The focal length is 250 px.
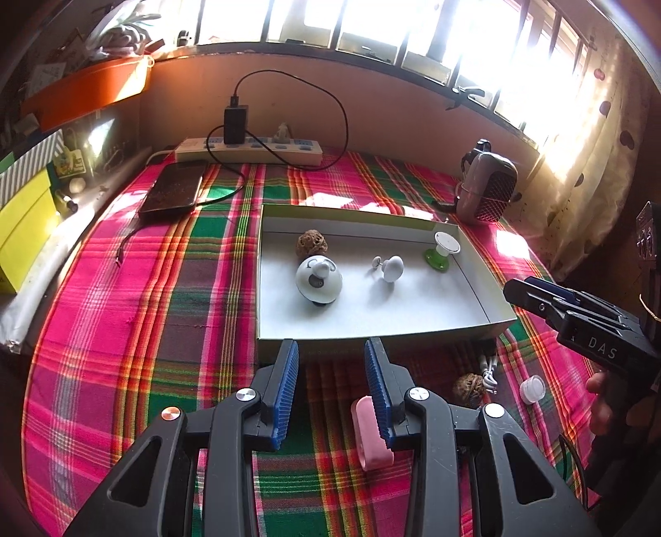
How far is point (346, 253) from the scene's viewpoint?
0.861 ft

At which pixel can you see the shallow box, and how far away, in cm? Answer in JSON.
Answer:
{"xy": [372, 318], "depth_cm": 21.5}

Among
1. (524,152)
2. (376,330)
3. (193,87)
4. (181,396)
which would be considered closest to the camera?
(181,396)

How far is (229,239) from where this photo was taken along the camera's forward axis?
0.798 ft

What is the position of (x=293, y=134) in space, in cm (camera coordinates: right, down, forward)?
(-7.8, -30.6, 46.7)

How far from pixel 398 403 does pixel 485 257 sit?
342mm

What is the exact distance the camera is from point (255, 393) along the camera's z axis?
0.252 feet

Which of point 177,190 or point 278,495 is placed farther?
point 177,190

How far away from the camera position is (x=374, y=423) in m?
0.133

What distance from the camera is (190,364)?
155 millimetres

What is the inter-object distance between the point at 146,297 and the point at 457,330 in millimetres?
259

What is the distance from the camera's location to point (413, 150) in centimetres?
52.6

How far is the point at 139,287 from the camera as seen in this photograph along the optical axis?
182 millimetres

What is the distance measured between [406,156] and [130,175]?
589 millimetres

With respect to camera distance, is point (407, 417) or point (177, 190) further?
point (177, 190)

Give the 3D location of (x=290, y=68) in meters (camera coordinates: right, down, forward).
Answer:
(-0.077, -0.411, 0.361)

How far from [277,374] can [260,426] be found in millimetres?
23

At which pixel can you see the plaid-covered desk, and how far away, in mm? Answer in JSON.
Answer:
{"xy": [124, 298], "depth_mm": 171}

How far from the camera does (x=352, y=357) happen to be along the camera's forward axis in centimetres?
18.1
